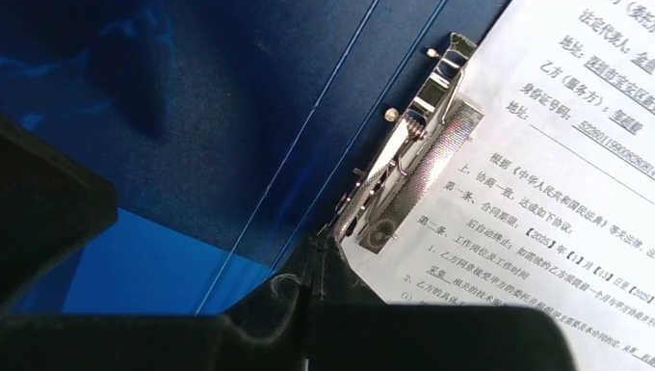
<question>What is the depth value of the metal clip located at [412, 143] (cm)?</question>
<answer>15.0</answer>
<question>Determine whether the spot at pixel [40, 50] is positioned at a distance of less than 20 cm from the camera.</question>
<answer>yes</answer>
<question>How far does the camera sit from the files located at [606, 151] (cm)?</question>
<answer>15.5</answer>
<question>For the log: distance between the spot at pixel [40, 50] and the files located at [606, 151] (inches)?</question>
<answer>7.9</answer>
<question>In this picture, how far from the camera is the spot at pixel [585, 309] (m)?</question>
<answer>0.192</answer>
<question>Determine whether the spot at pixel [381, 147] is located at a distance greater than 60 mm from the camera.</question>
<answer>yes</answer>
